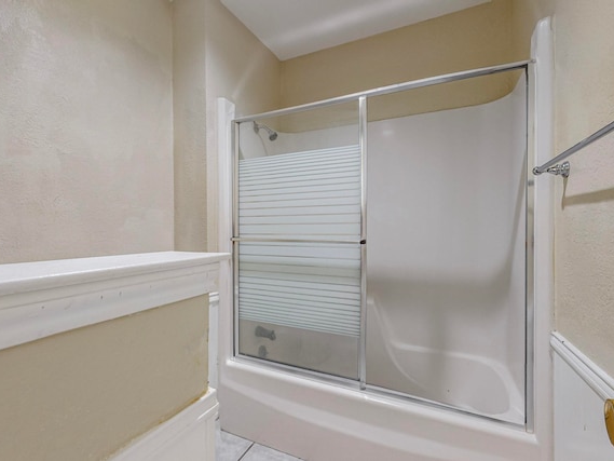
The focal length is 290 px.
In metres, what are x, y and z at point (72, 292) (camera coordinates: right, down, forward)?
(-0.34, 0.09, 0.41)

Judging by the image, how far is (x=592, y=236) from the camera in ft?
2.84

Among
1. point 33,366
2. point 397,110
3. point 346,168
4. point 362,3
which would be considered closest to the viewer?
point 33,366

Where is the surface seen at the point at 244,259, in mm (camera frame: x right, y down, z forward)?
(-387, 179, 1781)

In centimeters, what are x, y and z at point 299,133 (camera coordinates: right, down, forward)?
(-5, -66, 197)

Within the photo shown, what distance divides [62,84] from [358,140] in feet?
4.41

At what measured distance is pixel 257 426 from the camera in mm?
1568

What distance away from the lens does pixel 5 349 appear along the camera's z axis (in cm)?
36

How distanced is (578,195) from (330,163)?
977 mm

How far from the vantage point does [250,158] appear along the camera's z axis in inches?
70.7

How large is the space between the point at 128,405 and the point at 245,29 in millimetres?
2185

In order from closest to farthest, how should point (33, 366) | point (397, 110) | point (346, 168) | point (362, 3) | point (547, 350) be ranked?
1. point (33, 366)
2. point (547, 350)
3. point (346, 168)
4. point (362, 3)
5. point (397, 110)

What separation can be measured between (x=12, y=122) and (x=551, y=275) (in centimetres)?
210

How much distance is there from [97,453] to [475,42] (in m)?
2.51

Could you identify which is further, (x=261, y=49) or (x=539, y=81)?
(x=261, y=49)

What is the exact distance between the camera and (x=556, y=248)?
1.12 metres

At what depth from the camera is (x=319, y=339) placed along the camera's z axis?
165 cm

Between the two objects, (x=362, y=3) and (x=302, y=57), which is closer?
(x=362, y=3)

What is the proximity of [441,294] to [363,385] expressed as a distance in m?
0.96

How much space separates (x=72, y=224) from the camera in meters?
1.23

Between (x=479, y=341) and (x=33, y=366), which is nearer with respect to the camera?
(x=33, y=366)

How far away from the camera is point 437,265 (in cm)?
206

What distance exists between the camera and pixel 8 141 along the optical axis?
3.39ft
